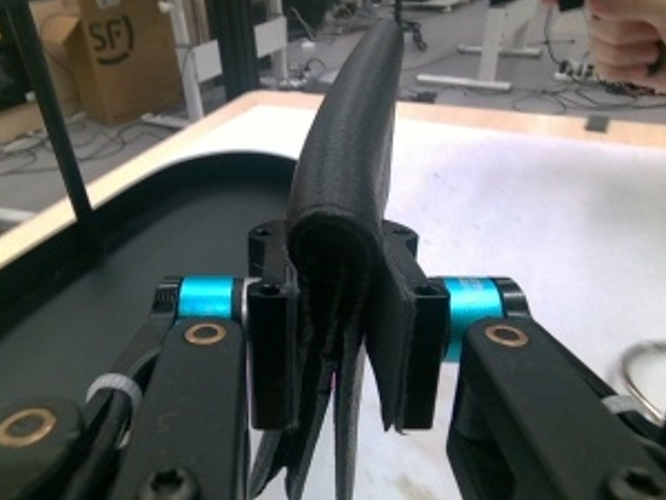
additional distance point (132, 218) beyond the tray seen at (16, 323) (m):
0.089
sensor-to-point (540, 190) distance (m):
0.407
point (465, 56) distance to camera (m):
3.136
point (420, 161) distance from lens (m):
0.460
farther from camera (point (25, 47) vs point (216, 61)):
point (216, 61)
